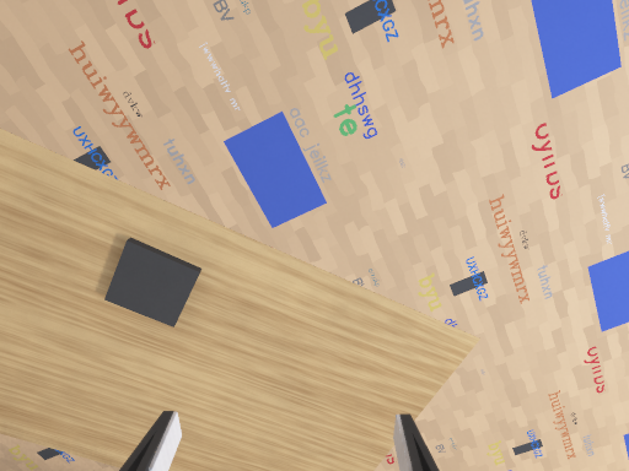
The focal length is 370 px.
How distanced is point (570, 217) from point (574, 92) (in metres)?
0.096

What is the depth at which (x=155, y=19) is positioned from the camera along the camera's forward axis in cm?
23.4

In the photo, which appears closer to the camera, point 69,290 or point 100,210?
point 100,210

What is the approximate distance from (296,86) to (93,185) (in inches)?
6.60

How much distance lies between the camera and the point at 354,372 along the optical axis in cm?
34.7

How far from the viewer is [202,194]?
0.913ft

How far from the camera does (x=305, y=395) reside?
356 millimetres

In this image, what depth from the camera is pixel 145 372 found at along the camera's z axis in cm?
34.1

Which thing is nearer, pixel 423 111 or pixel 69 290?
pixel 423 111

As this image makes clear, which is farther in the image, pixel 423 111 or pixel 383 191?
pixel 383 191

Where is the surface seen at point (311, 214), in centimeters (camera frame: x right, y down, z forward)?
(-0.2, -1.7, 28.6)

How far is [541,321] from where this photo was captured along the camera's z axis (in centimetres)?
33.0

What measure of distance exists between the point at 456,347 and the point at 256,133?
10.23 inches

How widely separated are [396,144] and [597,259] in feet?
0.665

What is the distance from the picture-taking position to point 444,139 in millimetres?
267

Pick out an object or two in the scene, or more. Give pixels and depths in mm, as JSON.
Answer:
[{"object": "tile", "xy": [151, 282], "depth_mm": 298}]

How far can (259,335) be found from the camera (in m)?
0.328

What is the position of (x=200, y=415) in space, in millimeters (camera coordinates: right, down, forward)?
(-113, 179, 363)
